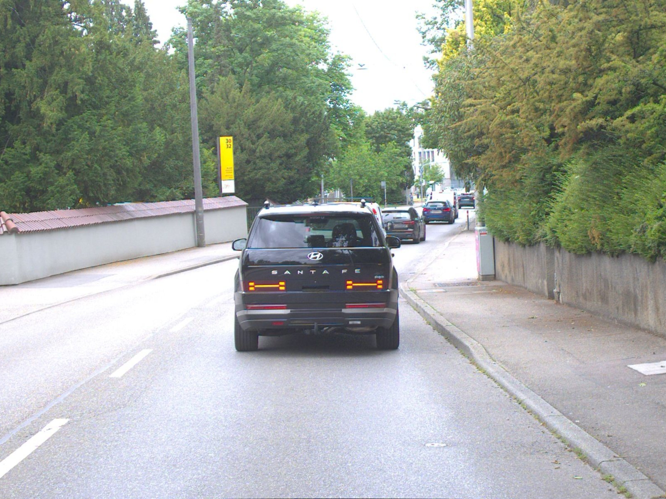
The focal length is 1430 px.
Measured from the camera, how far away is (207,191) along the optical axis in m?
64.5

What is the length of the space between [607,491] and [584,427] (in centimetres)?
214

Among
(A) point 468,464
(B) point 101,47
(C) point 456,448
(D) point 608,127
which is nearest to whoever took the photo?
(A) point 468,464

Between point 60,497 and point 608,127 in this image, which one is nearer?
point 60,497

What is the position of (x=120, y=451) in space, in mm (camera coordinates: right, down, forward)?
(-1386, 1312, 9328)

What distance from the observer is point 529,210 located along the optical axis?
23705 millimetres

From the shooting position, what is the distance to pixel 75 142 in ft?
147

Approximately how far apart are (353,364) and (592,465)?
20.8 feet

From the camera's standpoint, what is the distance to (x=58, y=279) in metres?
37.8

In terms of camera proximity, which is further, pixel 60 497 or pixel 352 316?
pixel 352 316

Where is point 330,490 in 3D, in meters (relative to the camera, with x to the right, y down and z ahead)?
(-0.01, 1.35, 8.03)

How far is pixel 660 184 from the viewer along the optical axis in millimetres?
15337

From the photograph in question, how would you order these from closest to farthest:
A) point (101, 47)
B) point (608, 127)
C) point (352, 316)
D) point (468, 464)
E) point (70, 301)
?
point (468, 464) < point (352, 316) < point (608, 127) < point (70, 301) < point (101, 47)

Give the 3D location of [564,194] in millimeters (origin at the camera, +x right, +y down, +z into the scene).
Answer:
(3270, -773, 20127)

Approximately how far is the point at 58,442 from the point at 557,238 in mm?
13822

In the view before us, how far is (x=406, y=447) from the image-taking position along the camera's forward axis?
964 centimetres

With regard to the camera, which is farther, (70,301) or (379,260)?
(70,301)

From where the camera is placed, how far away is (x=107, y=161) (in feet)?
146

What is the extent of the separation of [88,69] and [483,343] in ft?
105

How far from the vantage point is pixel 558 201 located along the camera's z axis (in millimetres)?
23153

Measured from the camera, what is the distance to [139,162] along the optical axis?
46093 millimetres

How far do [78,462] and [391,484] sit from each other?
2057 millimetres

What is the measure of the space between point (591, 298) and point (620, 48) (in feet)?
11.3
